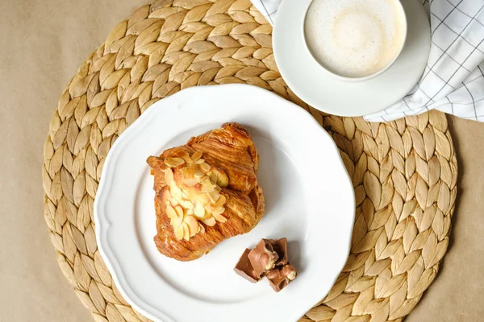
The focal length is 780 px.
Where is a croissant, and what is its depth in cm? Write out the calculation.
Position in the image: (206, 192)
Opposite edges: (169, 255), (242, 126)
Apparent span = √((242 - 169)² + (255 - 126)²) = 148 px
Real span ≈ 13.5 cm
Distance from the camera = focal length × real span / apparent span = 780 × 13.5 / 148 = 71.1 cm
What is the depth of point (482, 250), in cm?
78.8
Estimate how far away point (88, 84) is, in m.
0.783
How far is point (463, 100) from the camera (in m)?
0.734
